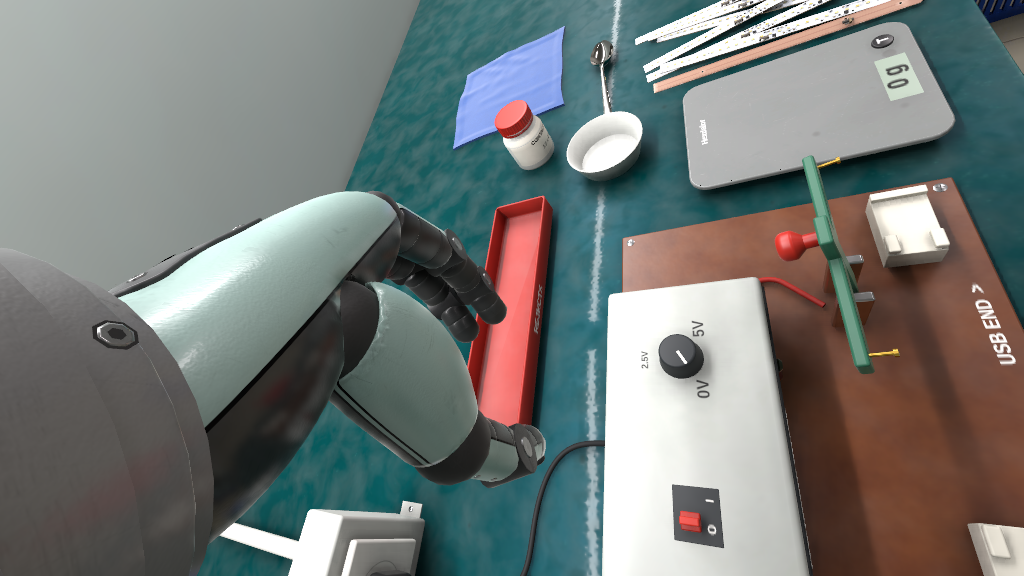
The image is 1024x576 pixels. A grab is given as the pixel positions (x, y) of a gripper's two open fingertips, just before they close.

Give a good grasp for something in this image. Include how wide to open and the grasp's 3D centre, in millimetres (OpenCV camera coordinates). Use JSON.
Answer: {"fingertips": [[650, 372], [714, 343]], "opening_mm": 51, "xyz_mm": [129, 53, 310]}

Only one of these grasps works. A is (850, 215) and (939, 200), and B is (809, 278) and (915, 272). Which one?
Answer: A

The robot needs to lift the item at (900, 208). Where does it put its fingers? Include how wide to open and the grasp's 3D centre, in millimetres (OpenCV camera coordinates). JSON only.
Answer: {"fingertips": [[857, 237], [950, 224]], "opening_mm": 59, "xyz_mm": [329, -48, 346]}

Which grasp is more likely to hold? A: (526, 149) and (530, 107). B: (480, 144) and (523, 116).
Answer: A

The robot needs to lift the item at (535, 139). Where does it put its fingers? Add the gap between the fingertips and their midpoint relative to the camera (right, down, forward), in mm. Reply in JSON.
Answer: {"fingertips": [[499, 147], [544, 114]], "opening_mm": 79, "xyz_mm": [14, -232, 607]}

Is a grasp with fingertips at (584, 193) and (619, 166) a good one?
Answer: No

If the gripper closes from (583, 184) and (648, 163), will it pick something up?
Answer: Yes

